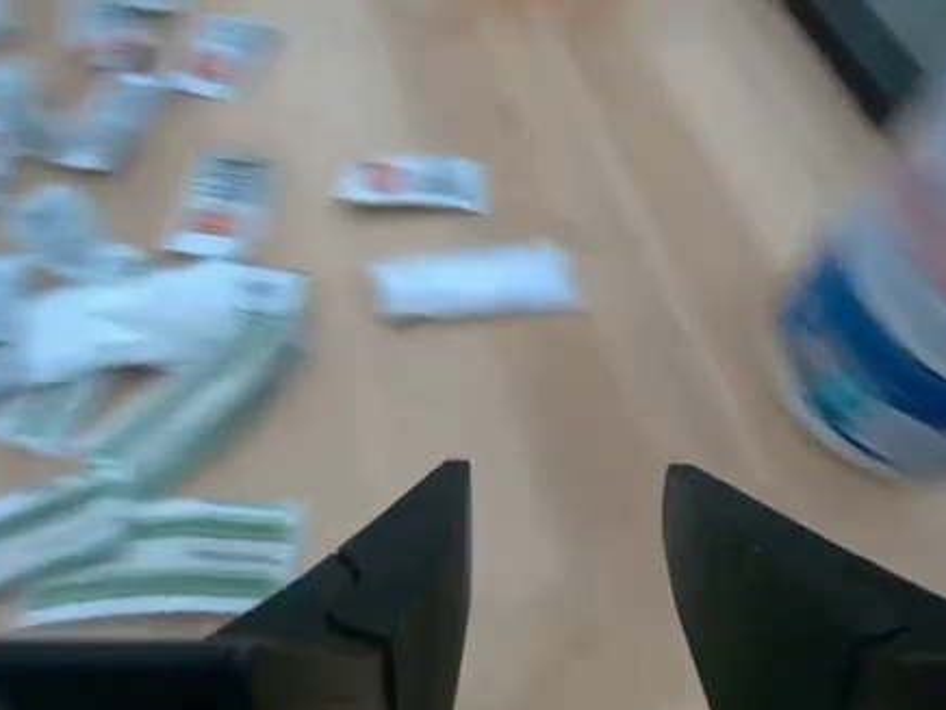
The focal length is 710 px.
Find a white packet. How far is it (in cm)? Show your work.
Location: (226, 198)
Edges: (183, 192), (266, 224)
Size in the image = sqrt((266 - 183)^2 + (224 - 192)^2) = 89 px
Actual size ≈ 4.0 cm
Distance = focal length * actual size / size in the image = 710 * 4.0 / 89 = 31.9 cm
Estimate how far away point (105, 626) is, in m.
0.224
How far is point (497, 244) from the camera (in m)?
0.322
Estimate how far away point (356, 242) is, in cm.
31.3
